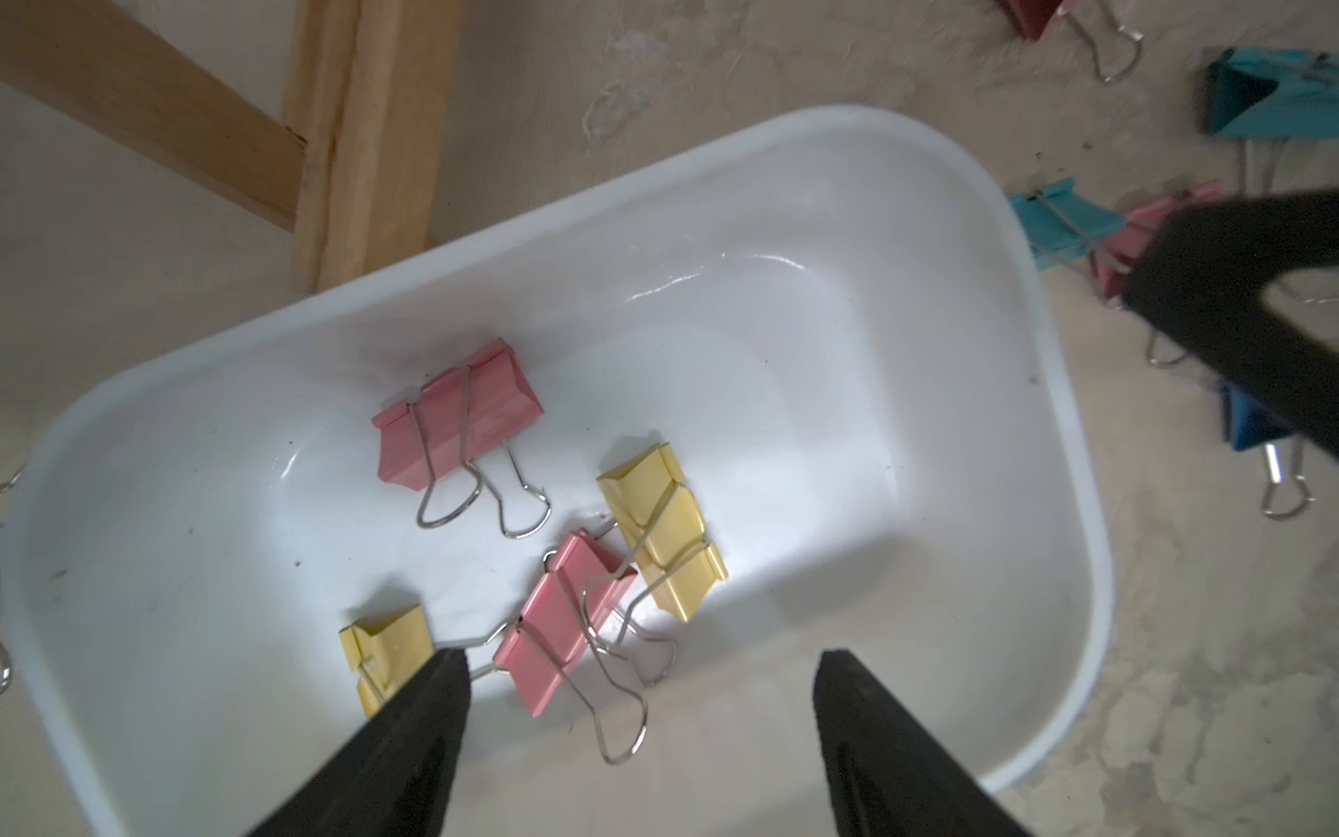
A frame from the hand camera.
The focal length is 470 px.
- the yellow clip @ [639, 483] maximum length (m): 0.051
- depth of the yellow clip @ [639, 483] (m): 0.154
